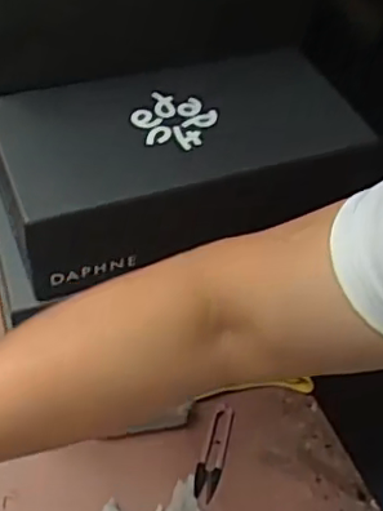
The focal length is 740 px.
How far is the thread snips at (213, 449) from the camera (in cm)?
71.7
